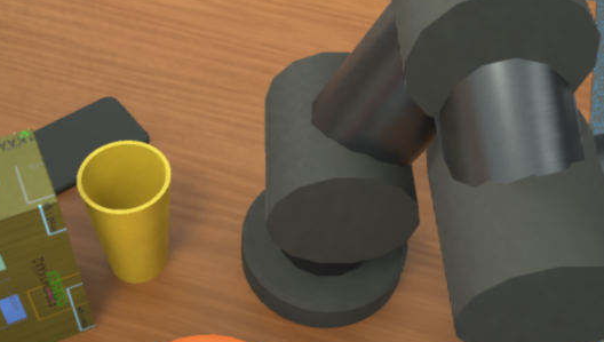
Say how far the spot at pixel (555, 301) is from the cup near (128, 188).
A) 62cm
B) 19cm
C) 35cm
C
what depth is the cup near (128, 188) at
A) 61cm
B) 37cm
A
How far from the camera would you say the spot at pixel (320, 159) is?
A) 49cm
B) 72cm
A
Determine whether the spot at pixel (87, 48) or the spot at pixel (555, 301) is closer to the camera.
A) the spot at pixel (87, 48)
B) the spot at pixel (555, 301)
B
